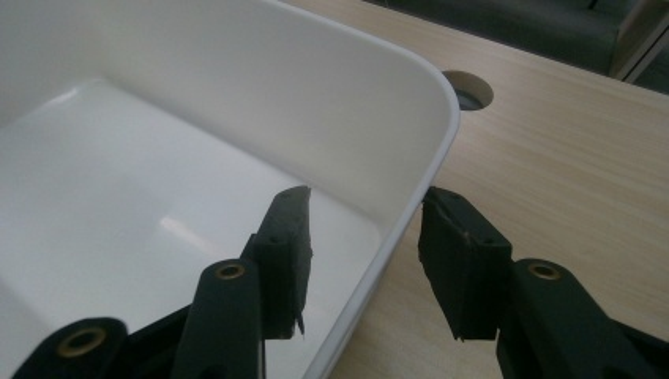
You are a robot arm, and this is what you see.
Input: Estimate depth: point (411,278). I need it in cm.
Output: 18 cm.
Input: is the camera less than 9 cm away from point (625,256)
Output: No.
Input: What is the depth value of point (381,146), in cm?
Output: 16 cm.
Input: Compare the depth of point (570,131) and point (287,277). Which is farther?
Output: Point (570,131).
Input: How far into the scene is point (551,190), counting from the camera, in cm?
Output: 22 cm.
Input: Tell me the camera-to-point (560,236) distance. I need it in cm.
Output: 20 cm.
